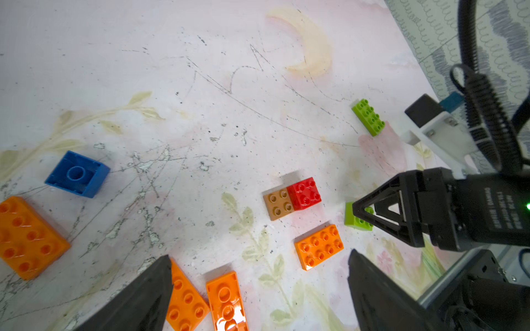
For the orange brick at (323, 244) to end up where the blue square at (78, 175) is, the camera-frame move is 10.1 inches to the left, 3.5 inches up and 2.5 inches back.
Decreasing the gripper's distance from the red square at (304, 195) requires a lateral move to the right.
